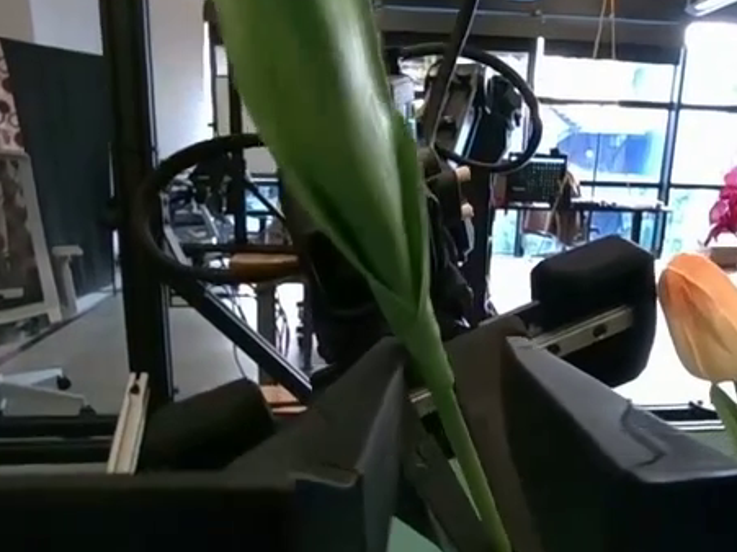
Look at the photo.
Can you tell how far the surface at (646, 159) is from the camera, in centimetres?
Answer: 439.4 cm.
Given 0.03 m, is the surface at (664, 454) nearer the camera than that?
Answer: No.
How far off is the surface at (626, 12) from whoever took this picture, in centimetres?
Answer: 414.3 cm.
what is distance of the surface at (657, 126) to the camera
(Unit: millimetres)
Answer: 4323 mm.
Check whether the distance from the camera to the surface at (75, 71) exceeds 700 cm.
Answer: No.
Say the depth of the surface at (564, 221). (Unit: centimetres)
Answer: 413.8 cm.
